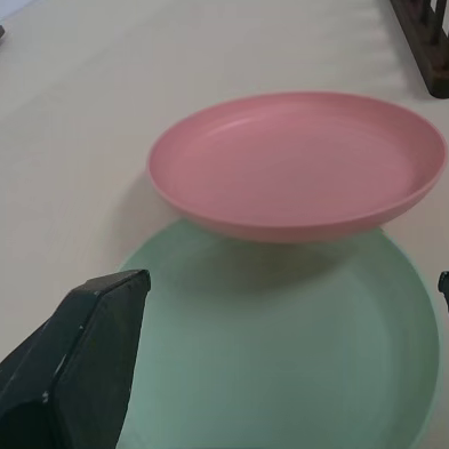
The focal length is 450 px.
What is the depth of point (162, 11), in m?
0.47
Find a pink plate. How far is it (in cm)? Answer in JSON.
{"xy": [297, 166], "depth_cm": 29.4}
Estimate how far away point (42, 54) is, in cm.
44.7
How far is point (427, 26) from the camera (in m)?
0.37
